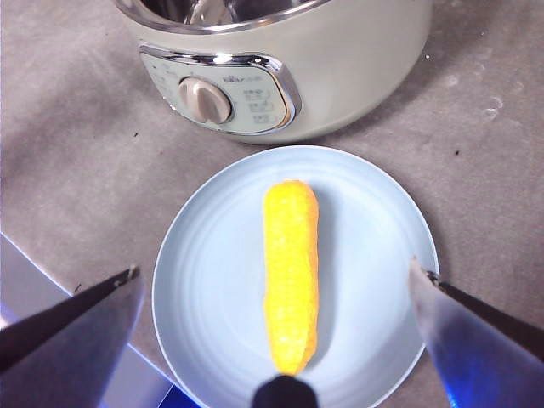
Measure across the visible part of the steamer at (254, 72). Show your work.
Physical size ≈ 20.3 cm
Edge pixels: (148, 72), (409, 72)
Size in the image = 409 − 148 = 261 px
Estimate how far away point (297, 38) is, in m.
0.230
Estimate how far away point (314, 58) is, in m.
0.244
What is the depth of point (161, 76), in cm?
28.2
